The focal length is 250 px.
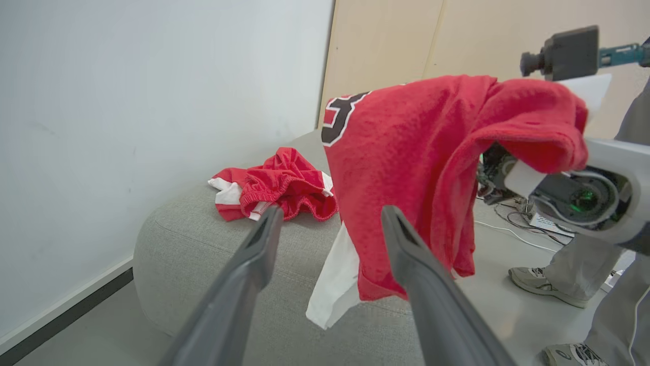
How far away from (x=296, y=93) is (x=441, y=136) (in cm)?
121.4

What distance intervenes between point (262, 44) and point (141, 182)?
2.113ft

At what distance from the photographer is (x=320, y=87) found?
153.2 cm

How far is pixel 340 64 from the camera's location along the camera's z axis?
1454 millimetres

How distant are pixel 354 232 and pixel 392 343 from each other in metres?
0.218

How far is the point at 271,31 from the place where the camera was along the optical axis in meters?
0.932

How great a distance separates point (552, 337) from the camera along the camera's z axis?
2.265 ft

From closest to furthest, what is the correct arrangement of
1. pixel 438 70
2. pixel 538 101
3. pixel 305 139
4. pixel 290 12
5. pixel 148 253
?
pixel 538 101 → pixel 148 253 → pixel 305 139 → pixel 290 12 → pixel 438 70

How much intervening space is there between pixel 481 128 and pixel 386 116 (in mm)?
69

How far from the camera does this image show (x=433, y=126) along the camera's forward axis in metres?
0.177

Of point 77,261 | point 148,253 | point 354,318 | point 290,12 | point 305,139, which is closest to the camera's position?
point 354,318

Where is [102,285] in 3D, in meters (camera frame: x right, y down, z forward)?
(-0.552, 0.229, 0.585)

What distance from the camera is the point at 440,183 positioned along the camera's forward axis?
0.524 ft

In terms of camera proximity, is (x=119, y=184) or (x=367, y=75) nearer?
(x=119, y=184)

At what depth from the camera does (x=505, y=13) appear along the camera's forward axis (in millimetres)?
1129

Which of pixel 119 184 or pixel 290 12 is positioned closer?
pixel 119 184

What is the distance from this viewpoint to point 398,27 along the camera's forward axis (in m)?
1.300

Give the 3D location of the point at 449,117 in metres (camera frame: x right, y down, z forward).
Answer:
(0.086, -0.053, 0.167)

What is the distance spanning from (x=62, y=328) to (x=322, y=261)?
64.3 centimetres

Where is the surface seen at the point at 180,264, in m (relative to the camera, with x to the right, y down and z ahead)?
(-0.229, 0.112, 0.385)

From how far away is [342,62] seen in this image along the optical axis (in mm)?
1448

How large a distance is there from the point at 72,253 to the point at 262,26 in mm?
885

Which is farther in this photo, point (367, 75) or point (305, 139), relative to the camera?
point (367, 75)
